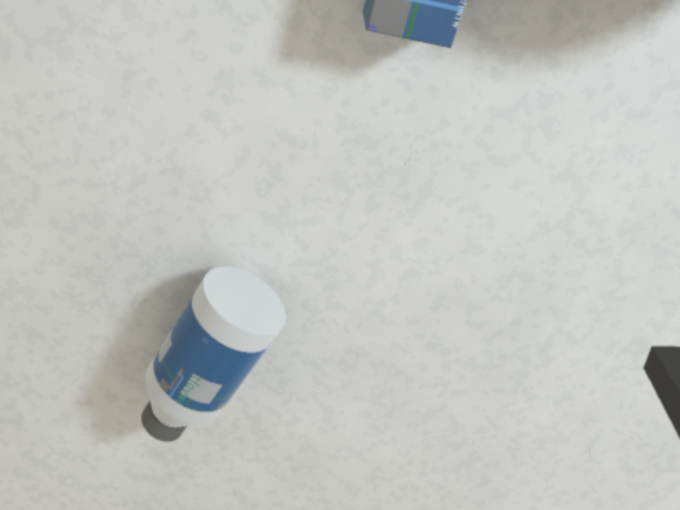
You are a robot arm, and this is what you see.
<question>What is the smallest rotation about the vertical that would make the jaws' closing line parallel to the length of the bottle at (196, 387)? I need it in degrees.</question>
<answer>Approx. 60 deg.</answer>
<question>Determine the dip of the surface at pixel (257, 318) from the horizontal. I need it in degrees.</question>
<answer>Approx. 90 deg.</answer>
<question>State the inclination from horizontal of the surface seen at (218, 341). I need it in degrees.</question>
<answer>Approx. 13 deg.</answer>
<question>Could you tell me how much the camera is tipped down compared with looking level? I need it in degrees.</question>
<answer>Approx. 57 deg.</answer>
